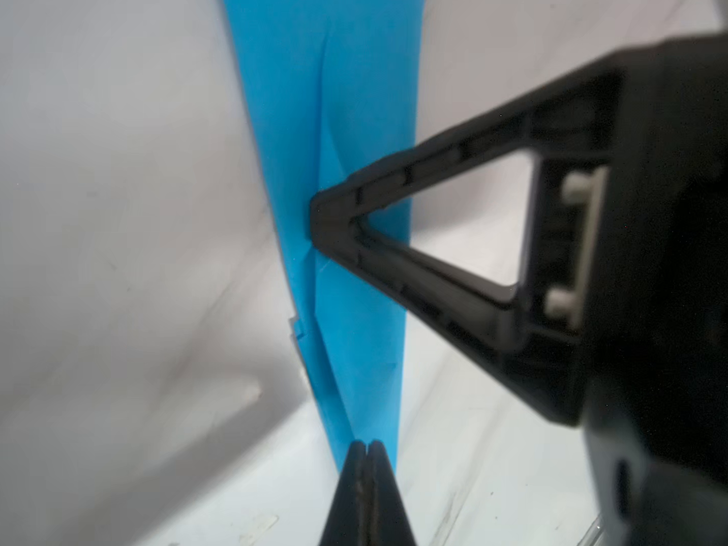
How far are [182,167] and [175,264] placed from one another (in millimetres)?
23

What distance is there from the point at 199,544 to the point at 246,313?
6.5 centimetres

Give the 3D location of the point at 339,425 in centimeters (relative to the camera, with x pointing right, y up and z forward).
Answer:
(-0.9, -5.0, 12.0)

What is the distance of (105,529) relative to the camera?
0.287 ft

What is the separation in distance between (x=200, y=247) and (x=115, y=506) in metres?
0.07

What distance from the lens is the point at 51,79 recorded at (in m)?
0.07

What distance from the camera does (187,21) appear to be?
0.08 meters

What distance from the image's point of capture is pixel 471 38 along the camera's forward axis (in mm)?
131

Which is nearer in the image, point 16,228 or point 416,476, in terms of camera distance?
point 16,228

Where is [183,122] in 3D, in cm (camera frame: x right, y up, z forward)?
(-4.5, 3.5, 8.4)

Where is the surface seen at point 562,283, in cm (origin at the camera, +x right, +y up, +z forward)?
(4.1, -0.2, 7.0)

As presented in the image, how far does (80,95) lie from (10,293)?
0.137 feet

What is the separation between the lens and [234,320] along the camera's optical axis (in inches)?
3.85

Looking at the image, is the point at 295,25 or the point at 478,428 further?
the point at 478,428

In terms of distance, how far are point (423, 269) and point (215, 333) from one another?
2.37 inches

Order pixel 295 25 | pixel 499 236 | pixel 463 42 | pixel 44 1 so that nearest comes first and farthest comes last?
pixel 44 1 < pixel 295 25 < pixel 463 42 < pixel 499 236

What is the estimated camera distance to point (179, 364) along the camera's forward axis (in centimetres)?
9.2

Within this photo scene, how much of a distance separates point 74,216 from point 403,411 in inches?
4.68

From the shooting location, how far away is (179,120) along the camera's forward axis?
84 mm

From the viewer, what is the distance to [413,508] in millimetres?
146

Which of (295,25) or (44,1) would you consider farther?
(295,25)

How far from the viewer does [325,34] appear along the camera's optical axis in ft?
0.33

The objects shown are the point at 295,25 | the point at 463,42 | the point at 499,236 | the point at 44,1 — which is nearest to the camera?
the point at 44,1
